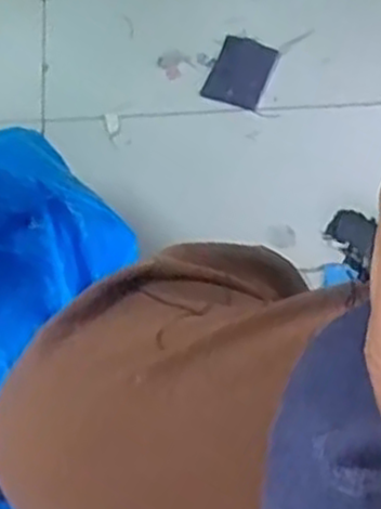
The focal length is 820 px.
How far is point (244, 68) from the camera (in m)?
0.876
